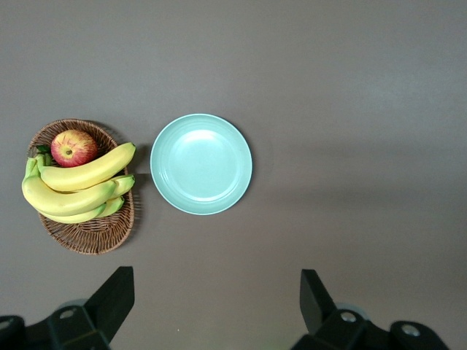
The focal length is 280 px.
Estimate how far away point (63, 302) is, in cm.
65.5
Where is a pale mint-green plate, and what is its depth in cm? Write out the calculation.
Pixel: (201, 163)
Edges: (150, 164), (252, 164)
Apparent size = 252 - 150 = 102 px
Physical size ≈ 19.7 cm
Distance from the camera = focal length · physical size / apparent size = 280 · 19.7 / 102 = 54.1 cm
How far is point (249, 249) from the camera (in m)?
0.602
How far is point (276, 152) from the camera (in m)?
0.558
